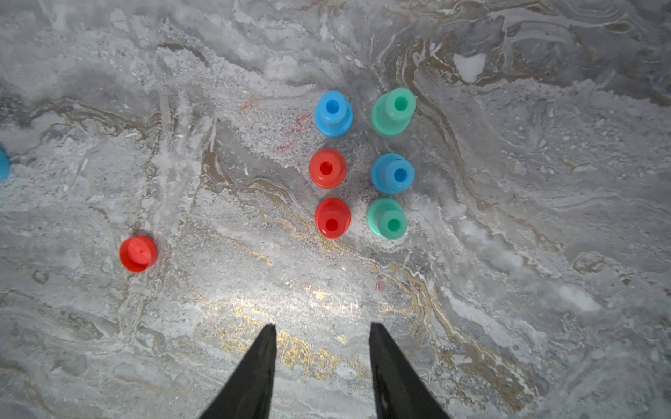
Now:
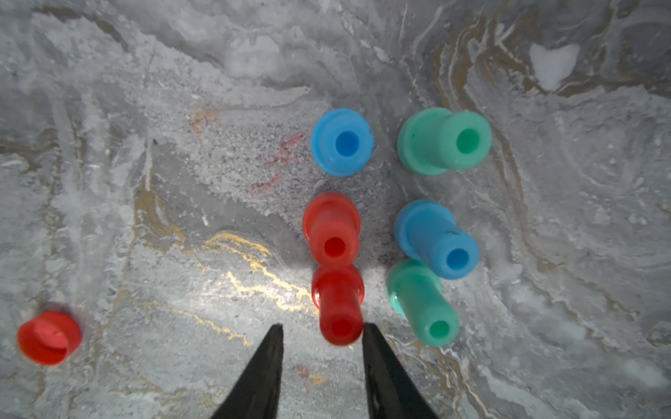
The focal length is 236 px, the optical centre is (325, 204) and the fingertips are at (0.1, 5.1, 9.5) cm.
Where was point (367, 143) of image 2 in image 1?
[349, 113]
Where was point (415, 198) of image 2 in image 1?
[384, 153]
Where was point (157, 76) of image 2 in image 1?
[223, 80]
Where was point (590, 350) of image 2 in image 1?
[528, 276]
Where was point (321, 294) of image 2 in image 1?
[321, 223]
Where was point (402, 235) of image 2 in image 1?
[376, 178]
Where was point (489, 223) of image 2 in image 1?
[438, 173]
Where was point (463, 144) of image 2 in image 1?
[399, 107]
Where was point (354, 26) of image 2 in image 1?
[341, 48]
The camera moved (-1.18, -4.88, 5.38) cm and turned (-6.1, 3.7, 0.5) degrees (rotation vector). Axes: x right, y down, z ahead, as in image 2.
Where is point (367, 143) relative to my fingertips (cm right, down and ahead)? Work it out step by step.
Same point in image 1: (349, 113)
Lens distortion: small, but non-square pixels can throw off triangulation
Depth ~ 7.6 cm
Right of the camera ~ 1.3 cm
Down from the camera ~ -1.8 cm
Offset = (right, down, depth) - fingertips = (1.3, -1.8, 7.6) - (0.1, 5.1, 9.5) = (1.2, -6.9, -1.9) cm
Between the fingers? no
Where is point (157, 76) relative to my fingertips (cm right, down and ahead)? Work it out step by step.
Same point in image 1: (223, 80)
Lens distortion: small
With the camera's turn undone = (223, 80) rotated by (6.1, -3.7, -0.5) degrees = (195, 42)
Disparity in x = 195 - 157 = 38 px
Pixels from centre = 195 - 325 = -130 px
Depth = (focal length * move right - pixels from centre * move ahead) / disparity = (236 * (-1.18) - (-130) * 5.38) / 38 = (-278.48 - (-699.4)) / 38 = 420.92 / 38 = 11.1 cm
Right of the camera ~ -7.9 cm
Down from the camera ~ -5.6 cm
Offset = (right, down, depth) - fingertips = (-7.9, -5.6, 11.1) - (0.1, 5.1, 9.5) = (-8.0, -10.7, 1.6) cm
Between the fingers? no
